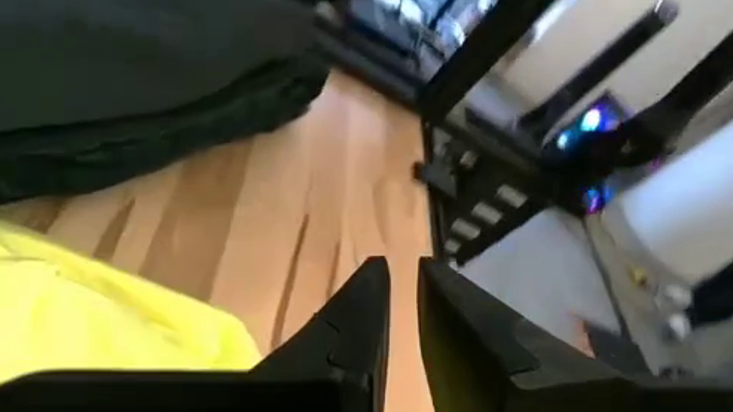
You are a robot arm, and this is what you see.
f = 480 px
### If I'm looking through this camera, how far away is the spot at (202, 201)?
13.2 inches or so.

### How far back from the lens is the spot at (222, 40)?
Estimated at 11.6 inches.

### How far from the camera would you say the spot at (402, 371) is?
13.9 inches from the camera.

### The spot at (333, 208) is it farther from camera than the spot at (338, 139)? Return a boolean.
false

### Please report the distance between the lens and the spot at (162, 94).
Around 11.2 inches.

